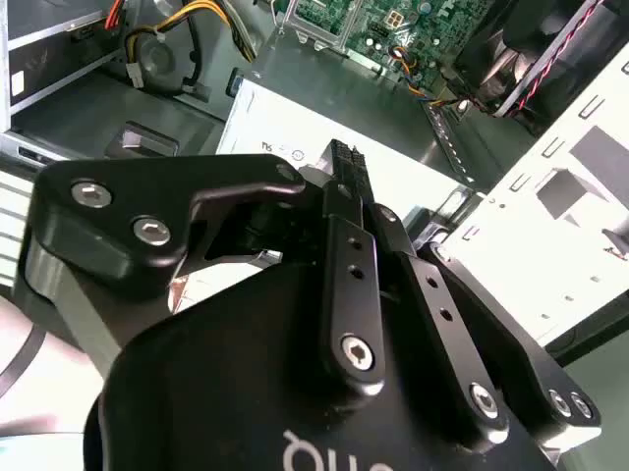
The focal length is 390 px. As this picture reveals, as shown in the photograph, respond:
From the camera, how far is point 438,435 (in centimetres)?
7.1

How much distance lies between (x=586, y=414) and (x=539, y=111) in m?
0.148

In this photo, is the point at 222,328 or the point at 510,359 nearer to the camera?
the point at 222,328

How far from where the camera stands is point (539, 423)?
88 mm

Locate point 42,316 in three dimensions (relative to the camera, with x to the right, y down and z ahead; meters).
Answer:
(-0.059, 0.018, 0.085)

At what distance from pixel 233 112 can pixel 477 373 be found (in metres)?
0.168

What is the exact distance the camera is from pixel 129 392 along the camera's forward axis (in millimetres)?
56

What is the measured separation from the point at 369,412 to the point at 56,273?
65 millimetres

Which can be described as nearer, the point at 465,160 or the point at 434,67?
the point at 465,160

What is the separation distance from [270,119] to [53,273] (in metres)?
0.144

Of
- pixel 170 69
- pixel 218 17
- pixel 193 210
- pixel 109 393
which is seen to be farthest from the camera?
pixel 170 69

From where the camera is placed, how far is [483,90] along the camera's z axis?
0.234 m

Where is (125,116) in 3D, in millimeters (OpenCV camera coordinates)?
(-146, -92, 302)

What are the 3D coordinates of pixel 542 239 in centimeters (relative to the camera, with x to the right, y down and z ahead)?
(26.1, 0.7, 43.9)

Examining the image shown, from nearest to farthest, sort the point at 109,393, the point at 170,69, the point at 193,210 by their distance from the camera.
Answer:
the point at 109,393, the point at 193,210, the point at 170,69

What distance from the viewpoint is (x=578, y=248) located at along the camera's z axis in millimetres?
444

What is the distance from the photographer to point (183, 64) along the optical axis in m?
0.330

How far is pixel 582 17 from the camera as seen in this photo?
15.9 cm

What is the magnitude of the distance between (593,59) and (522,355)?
0.148 metres

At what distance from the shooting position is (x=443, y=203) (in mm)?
226

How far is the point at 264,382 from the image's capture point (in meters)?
0.065

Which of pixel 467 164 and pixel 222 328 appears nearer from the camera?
pixel 222 328

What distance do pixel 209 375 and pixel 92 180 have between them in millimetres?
47
